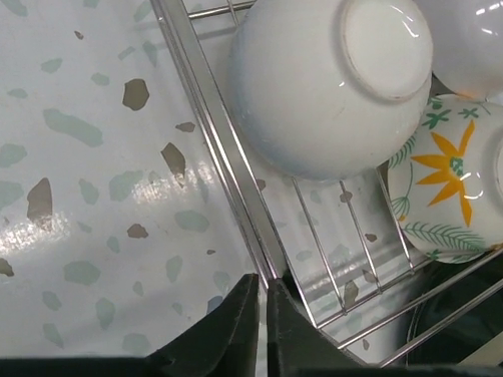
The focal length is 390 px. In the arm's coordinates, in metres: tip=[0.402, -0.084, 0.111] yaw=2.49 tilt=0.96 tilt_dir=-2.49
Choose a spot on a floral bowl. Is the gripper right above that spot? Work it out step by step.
Floral bowl: pixel (471, 180)
Where the gripper would land: (212, 269)
Error right in the image ≈ 0.134 m
Error up in the image ≈ 0.052 m
Image right, in the arm's axes = (cos(yaw), sin(yaw)) = (cos(2.49), sin(2.49)) = (-0.795, 0.606)
Image up, in the arm's axes = (-sin(yaw), cos(yaw)) = (-0.606, -0.795)
Move = error right × image right + error up × image up = 0.134 × (-0.795, 0.606) + 0.052 × (-0.606, -0.795) = (-0.138, 0.040) m
Goal = tip + move = (0.402, -0.084) + (-0.138, 0.040) = (0.264, -0.044) m
Distance to move = √((-0.138)² + 0.040²) = 0.144 m
Lined up (within 0.02 m)? 0.144 ≥ 0.02, so no
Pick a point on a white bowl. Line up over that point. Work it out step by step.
White bowl: pixel (331, 56)
Where the gripper would land: (212, 269)
Error right in the image ≈ 0.032 m
Error up in the image ≈ 0.098 m
Image right, in the arm's axes = (cos(yaw), sin(yaw)) = (cos(2.49), sin(2.49)) = (-0.795, 0.606)
Image up, in the arm's axes = (-sin(yaw), cos(yaw)) = (-0.606, -0.795)
Move = error right × image right + error up × image up = 0.032 × (-0.795, 0.606) + 0.098 × (-0.606, -0.795) = (-0.085, -0.059) m
Goal = tip + move = (0.402, -0.084) + (-0.085, -0.059) = (0.317, -0.143) m
Distance to move = √((-0.085)² + (-0.059)²) = 0.103 m
Lined up before moving (within 0.02 m)? 0.103 ≥ 0.02, so no
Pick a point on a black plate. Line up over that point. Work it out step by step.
Black plate: pixel (460, 339)
Where the gripper would land: (212, 269)
Error right in the image ≈ 0.195 m
Error up in the image ≈ -0.059 m
Image right, in the arm's axes = (cos(yaw), sin(yaw)) = (cos(2.49), sin(2.49)) = (-0.795, 0.606)
Image up, in the arm's axes = (-sin(yaw), cos(yaw)) = (-0.606, -0.795)
Move = error right × image right + error up × image up = 0.195 × (-0.795, 0.606) + (-0.059) × (-0.606, -0.795) = (-0.119, 0.165) m
Goal = tip + move = (0.402, -0.084) + (-0.119, 0.165) = (0.283, 0.081) m
Distance to move = √((-0.119)² + 0.165²) = 0.203 m
Lined up before moving (within 0.02 m)? 0.203 ≥ 0.02, so no
